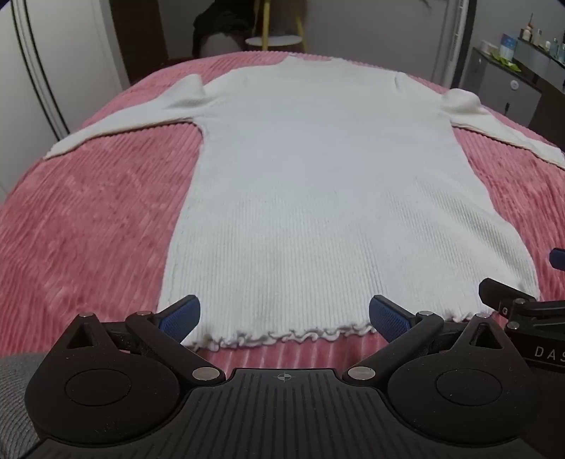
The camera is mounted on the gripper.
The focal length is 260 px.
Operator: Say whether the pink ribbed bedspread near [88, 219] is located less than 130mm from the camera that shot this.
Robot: no
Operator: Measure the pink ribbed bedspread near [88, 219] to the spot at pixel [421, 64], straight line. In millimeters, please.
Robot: About 2052mm, straight-line.
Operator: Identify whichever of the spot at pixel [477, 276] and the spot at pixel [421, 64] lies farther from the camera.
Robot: The spot at pixel [421, 64], it's more distant.
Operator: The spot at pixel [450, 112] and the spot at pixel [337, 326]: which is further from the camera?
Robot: I think the spot at pixel [450, 112].
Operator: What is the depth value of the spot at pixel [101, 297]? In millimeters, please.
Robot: Roughly 217mm.
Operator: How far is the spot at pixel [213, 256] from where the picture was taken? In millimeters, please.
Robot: Maybe 238mm.
